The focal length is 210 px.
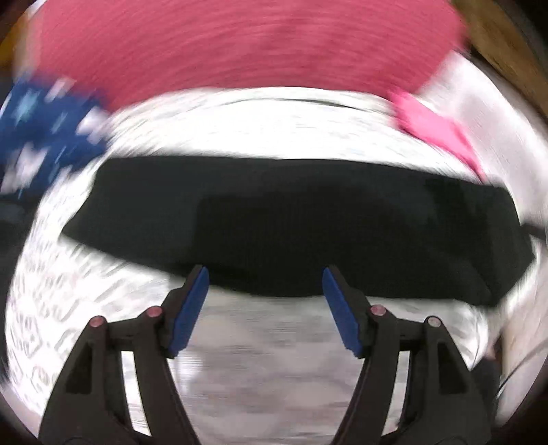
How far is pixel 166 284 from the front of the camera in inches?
6.85

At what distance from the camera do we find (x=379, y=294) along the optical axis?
168mm

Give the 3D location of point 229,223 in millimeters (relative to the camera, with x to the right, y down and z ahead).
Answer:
(-36, 3, 203)

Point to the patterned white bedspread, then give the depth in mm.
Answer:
(260,370), 134 mm

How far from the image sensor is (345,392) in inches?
4.86

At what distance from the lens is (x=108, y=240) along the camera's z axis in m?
0.19

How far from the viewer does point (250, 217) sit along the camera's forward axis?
8.05 inches

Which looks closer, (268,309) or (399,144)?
(268,309)

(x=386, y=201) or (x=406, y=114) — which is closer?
(x=386, y=201)

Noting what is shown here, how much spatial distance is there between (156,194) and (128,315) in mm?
144

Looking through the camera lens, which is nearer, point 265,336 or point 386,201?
point 265,336

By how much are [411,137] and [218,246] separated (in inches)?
17.77

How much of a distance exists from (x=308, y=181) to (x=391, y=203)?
4.15 inches

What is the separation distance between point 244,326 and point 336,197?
15.4cm

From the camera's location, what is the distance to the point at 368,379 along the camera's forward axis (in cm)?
4.5

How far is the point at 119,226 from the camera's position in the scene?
0.20 m

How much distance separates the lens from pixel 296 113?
35.4 cm

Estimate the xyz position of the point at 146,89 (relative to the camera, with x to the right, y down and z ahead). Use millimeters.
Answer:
(-249, -270, 327)
